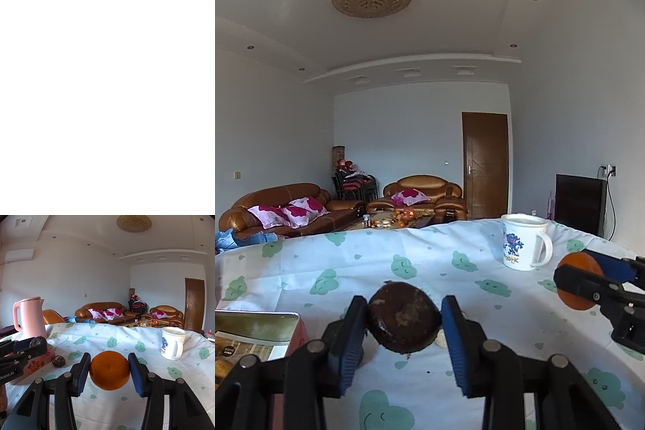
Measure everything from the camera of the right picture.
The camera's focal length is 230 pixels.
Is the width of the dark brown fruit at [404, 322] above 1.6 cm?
yes
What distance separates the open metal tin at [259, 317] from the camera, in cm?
21.6 cm
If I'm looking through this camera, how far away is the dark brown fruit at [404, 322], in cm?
10.6 cm
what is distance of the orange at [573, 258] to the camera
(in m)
0.144 m
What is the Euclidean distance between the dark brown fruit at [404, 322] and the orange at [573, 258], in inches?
5.5 in
